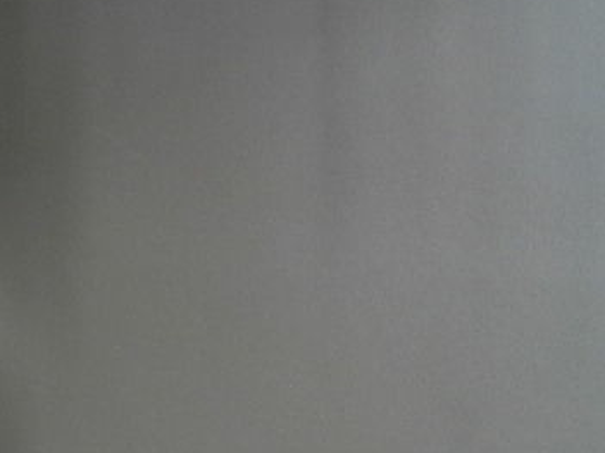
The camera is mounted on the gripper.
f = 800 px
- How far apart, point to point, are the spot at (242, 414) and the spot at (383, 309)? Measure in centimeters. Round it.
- Around 8 centimeters, point to point.
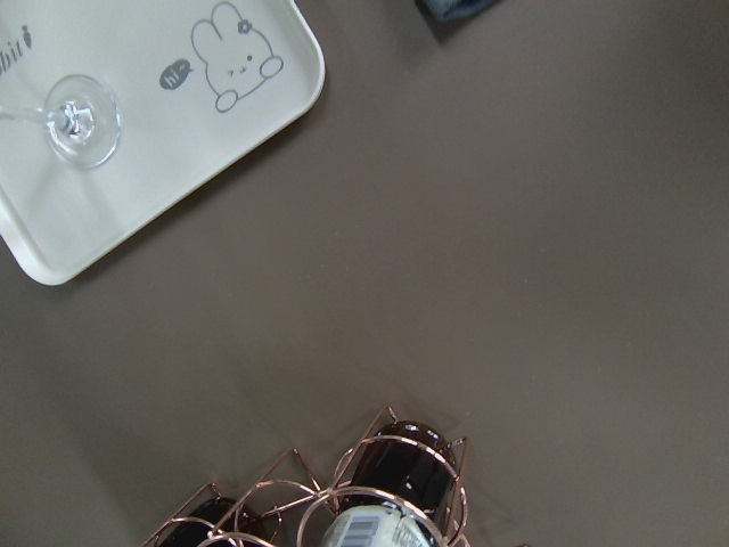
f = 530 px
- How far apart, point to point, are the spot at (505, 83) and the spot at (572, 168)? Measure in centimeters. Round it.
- Around 7 centimeters, point to point.
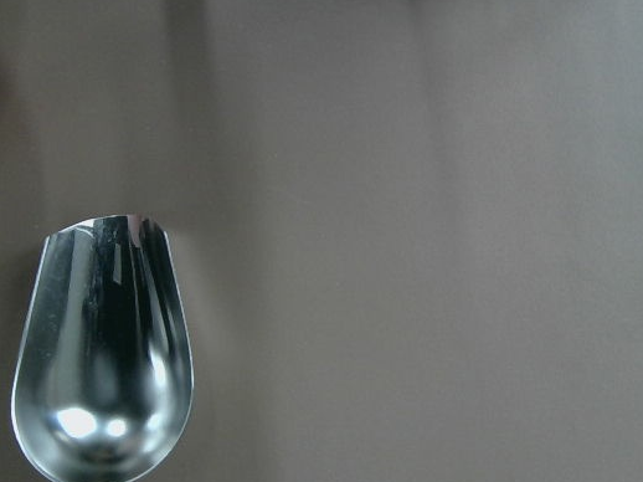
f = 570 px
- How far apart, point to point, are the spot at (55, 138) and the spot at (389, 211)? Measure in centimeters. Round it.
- Around 21 centimeters, point to point.
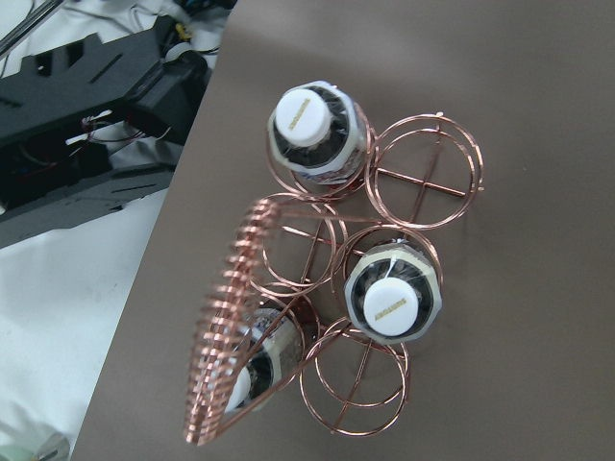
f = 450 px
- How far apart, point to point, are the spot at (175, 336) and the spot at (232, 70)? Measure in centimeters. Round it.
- Around 32 centimeters, point to point.
